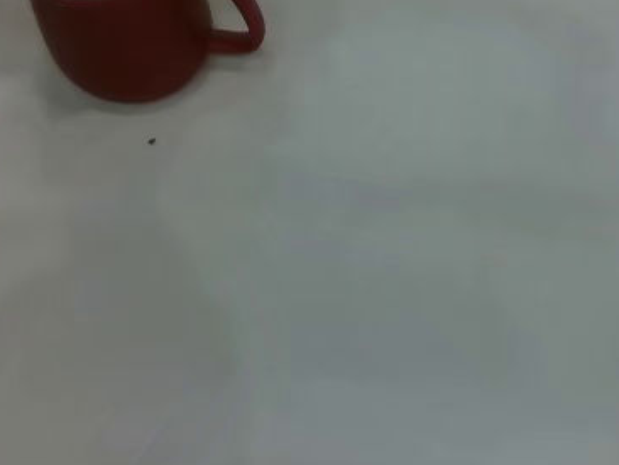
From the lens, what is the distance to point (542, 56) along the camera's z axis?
609mm

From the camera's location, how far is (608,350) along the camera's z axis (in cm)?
50.5

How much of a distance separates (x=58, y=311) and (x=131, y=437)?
0.275 feet

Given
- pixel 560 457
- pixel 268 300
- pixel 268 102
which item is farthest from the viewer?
pixel 268 102

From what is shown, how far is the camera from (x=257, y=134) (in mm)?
600

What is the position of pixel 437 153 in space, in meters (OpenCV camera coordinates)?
(0.072, -0.045, 0.580)

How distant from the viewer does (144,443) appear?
506 millimetres

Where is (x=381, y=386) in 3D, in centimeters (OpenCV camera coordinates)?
(3.6, 7.7, 50.8)

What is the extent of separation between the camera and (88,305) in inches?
21.69

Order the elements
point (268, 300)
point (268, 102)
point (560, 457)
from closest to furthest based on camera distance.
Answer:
point (560, 457) → point (268, 300) → point (268, 102)

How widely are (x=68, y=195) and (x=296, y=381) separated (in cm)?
17.6

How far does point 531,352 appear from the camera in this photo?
20.05 inches

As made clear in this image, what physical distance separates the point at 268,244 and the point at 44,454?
0.506 feet

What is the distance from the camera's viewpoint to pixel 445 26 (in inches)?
24.77

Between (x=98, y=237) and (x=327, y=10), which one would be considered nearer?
(x=98, y=237)

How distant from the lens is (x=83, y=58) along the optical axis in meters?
0.581

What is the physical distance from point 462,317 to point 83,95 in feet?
0.873

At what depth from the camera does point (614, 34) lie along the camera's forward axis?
2.009ft

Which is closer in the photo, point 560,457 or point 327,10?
point 560,457

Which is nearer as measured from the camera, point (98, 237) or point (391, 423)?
point (391, 423)

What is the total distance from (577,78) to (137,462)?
12.89 inches

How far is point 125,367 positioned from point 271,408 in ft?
0.258

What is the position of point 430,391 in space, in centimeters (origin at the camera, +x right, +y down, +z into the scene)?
(6.0, 7.9, 50.4)
